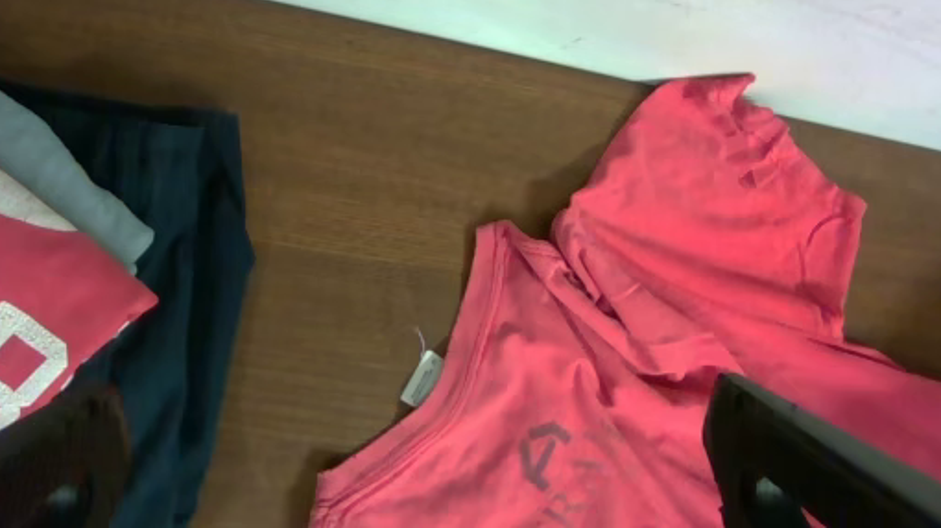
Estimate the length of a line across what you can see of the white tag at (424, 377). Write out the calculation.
True size ≈ 3.1 cm
Edge pixels: (410, 403), (437, 355)
Size in the image = √((437 − 410)² + (403 − 355)²) = 55 px
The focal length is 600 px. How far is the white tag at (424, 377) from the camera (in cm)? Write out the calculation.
Depth = focal length × true size / size in the image = 600 × 3.1 / 55 = 33.8 cm
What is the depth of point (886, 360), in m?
0.417
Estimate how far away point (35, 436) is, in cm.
7.4
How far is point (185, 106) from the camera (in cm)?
34.0
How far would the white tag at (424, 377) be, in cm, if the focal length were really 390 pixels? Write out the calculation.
Depth = focal length × true size / size in the image = 390 × 3.1 / 55 = 22.0 cm
